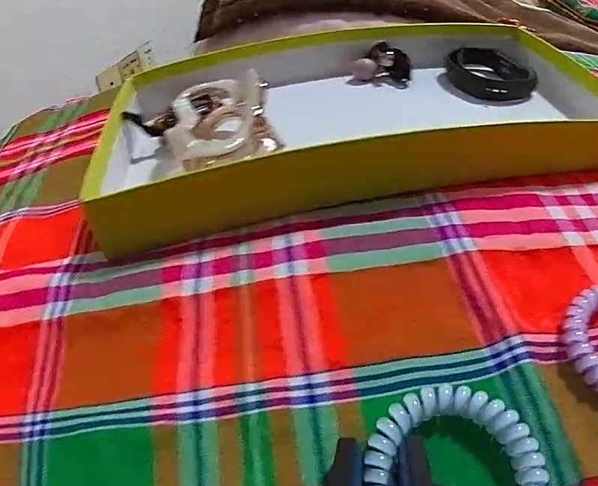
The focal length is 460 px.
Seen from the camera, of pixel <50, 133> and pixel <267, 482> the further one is pixel <50, 133>.
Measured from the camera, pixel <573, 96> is 24.9 centimetres away.
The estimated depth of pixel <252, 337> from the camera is 15.3 centimetres.
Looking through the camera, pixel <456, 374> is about 13.2 centimetres away.
